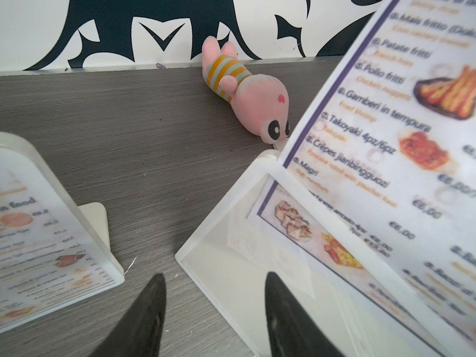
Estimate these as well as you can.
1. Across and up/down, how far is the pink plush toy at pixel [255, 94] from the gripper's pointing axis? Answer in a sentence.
In the end effector's frame, pointing the fingers straight at the pink plush toy at pixel [255, 94] calls for a shift of 7.1cm right and 4.6cm up.
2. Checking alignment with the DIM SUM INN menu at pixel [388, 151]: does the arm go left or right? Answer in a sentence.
To line up with the DIM SUM INN menu at pixel [388, 151], the gripper must shift right.
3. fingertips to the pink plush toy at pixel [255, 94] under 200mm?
no
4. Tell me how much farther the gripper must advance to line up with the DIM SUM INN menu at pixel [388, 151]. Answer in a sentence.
The gripper's remaining advance to be level with the DIM SUM INN menu at pixel [388, 151] is 2.7cm.
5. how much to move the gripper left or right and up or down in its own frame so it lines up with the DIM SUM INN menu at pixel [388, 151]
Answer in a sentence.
To line the gripper up with the DIM SUM INN menu at pixel [388, 151] in its own frame, it should move 8.5cm right and 5.3cm up.
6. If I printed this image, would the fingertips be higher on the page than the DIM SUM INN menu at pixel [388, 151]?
No.
